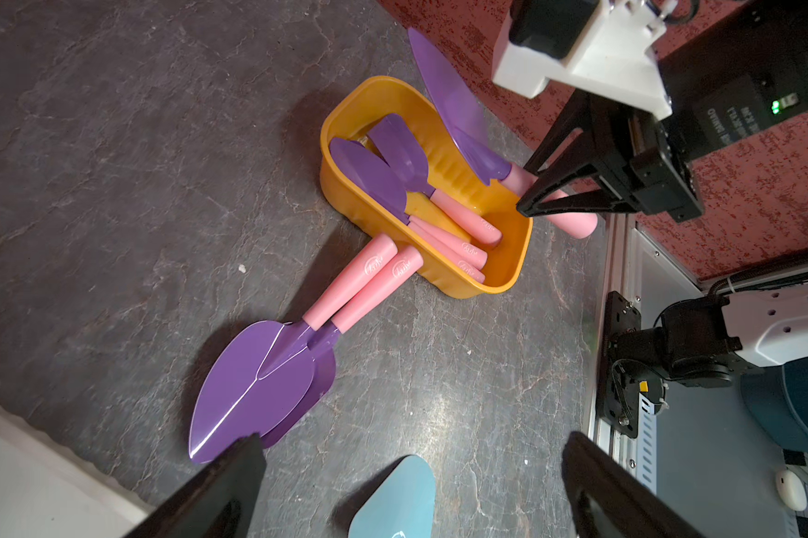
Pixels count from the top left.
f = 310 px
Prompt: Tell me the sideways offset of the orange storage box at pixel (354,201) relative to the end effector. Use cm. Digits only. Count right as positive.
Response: -5.2

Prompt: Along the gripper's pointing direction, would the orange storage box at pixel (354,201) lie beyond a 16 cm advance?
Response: yes

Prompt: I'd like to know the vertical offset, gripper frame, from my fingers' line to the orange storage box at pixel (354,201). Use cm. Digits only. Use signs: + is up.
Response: 1.2

